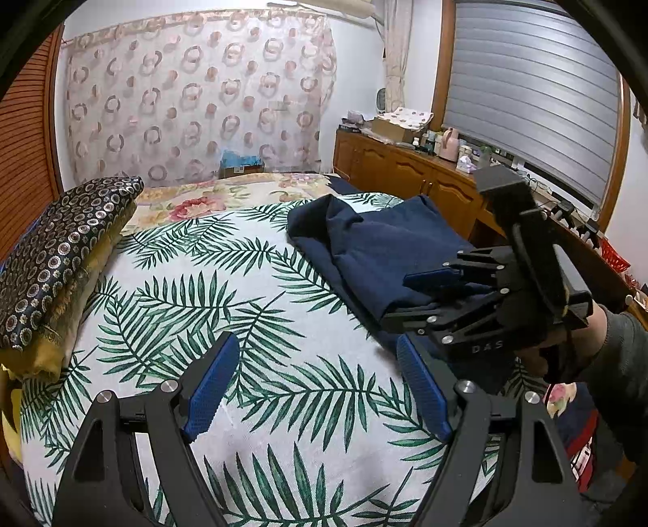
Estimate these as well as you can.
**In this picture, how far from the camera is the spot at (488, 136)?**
48.9 in

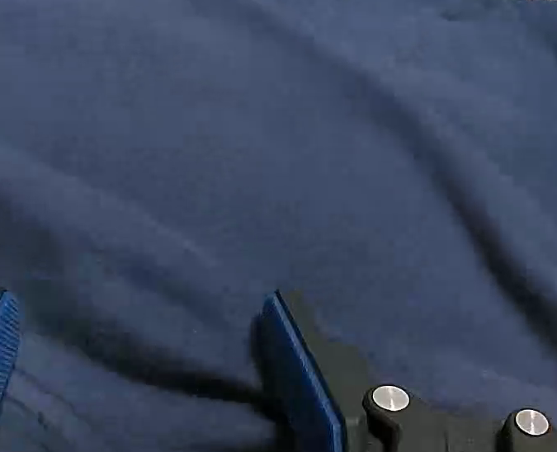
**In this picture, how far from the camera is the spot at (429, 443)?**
3.2 in

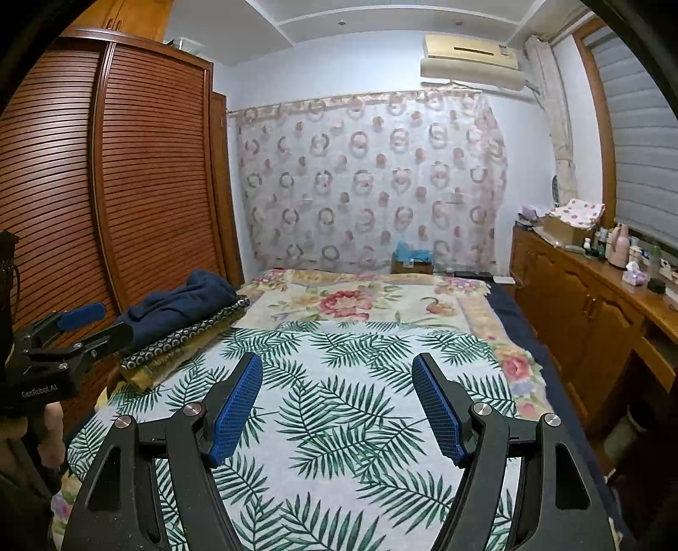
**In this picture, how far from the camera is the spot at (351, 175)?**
76.6 in

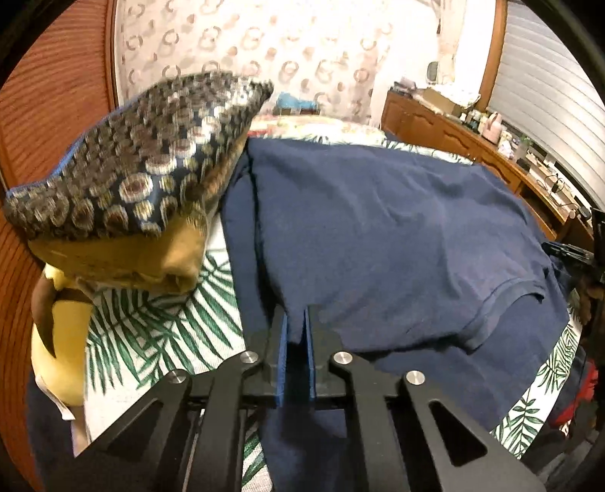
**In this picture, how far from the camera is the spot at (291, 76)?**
61.0 in

